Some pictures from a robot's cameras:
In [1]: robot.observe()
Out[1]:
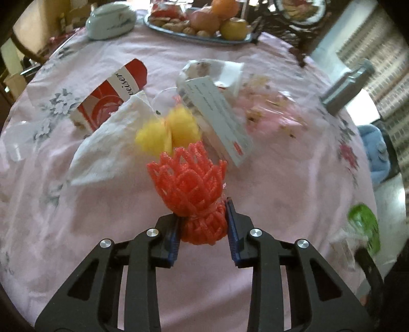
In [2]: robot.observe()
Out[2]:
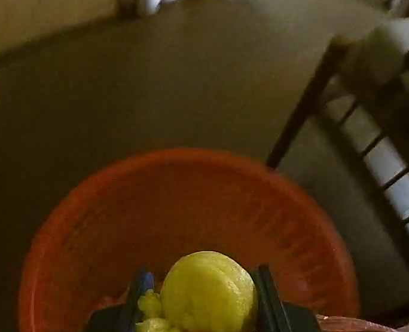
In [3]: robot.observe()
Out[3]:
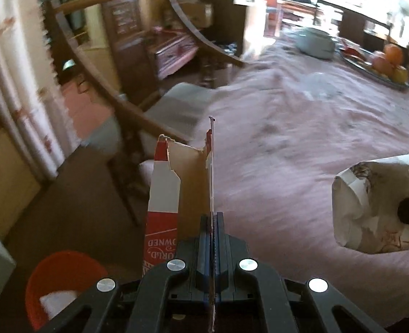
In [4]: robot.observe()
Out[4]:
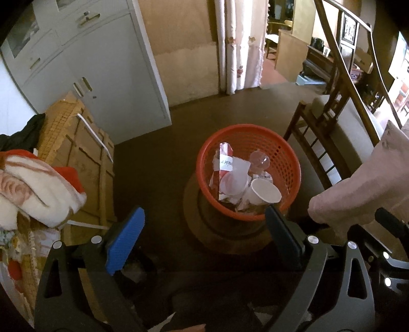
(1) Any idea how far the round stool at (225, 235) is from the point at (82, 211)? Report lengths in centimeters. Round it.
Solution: Approximately 61 centimeters.
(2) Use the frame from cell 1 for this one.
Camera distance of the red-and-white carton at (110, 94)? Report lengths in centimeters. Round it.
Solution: 14 centimeters or so.
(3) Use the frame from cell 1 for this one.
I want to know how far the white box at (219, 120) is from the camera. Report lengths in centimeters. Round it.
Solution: Estimated at 15 centimeters.
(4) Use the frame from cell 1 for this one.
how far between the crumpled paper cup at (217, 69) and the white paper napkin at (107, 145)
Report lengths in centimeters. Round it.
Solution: Around 17 centimeters.
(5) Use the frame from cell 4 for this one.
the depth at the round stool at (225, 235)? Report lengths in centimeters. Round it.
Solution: The round stool at (225, 235) sits about 39 centimeters away.
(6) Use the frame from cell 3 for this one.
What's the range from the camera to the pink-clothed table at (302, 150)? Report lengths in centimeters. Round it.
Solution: Around 27 centimeters.
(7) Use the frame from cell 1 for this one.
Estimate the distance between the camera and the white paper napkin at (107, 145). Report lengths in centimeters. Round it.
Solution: 12 centimeters.
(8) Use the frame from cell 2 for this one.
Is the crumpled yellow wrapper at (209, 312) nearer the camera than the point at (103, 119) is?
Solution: Yes
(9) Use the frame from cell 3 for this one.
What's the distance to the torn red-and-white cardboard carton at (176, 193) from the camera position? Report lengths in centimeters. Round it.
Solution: It's 12 centimeters away.
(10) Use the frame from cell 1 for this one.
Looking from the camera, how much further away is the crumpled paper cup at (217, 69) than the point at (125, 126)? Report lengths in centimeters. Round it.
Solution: It's 5 centimeters deeper.
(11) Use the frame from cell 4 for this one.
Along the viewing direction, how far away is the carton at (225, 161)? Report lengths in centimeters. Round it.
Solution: 31 centimeters, roughly.
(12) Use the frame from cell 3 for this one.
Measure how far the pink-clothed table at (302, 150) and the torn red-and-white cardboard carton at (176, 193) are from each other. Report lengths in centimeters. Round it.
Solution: Around 21 centimeters, point to point.
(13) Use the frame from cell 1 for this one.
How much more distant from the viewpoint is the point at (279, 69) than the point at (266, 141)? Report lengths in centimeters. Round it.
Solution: 11 centimeters more distance.
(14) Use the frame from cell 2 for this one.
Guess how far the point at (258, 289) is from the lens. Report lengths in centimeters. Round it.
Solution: Roughly 10 centimeters.
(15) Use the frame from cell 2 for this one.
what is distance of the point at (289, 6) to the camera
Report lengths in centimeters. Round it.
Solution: Approximately 141 centimeters.
